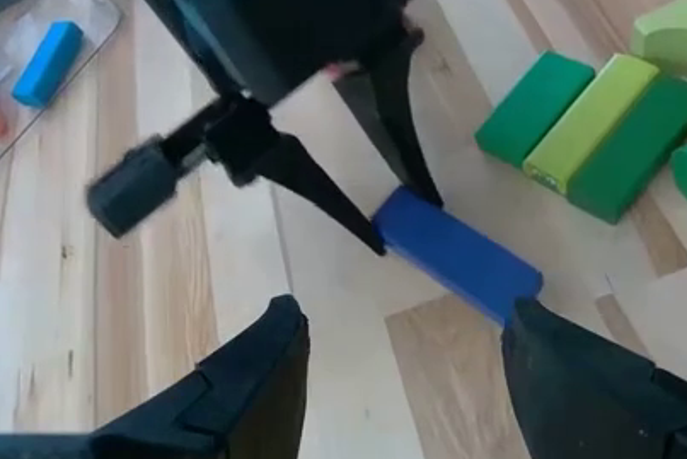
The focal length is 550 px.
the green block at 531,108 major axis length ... 0.064 m.
